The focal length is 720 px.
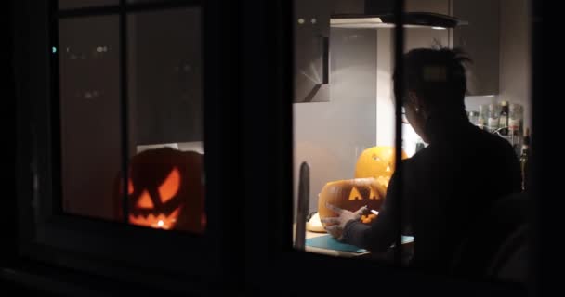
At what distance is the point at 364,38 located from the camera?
4.00 metres

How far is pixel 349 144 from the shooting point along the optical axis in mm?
3859

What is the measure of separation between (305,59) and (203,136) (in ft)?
4.81

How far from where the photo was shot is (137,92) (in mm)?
1555

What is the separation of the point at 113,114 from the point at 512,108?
305 cm

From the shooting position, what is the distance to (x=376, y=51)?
13.4ft

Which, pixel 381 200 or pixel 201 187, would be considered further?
pixel 381 200

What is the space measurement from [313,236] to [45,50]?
1088 mm

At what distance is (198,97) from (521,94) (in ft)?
10.1

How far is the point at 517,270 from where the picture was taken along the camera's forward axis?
1099mm

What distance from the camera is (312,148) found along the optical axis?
3.41 meters

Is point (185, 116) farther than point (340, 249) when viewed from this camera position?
No

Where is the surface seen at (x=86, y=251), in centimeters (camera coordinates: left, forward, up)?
(42, 154, -22)

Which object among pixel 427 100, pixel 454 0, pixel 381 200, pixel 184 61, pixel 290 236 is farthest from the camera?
pixel 454 0

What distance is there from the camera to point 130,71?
1538 mm

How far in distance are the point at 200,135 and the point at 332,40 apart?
2.14 m

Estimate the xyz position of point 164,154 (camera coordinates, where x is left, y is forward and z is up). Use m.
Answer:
(0.26, 1.60, -0.01)

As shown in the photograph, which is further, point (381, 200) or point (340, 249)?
point (381, 200)

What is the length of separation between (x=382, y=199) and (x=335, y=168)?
2.82ft

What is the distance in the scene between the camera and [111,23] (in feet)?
5.07

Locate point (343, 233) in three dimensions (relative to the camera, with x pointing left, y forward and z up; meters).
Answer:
(-0.20, 2.34, -0.28)

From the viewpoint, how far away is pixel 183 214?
4.88 ft

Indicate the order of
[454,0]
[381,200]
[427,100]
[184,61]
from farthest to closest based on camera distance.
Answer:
[454,0], [381,200], [427,100], [184,61]
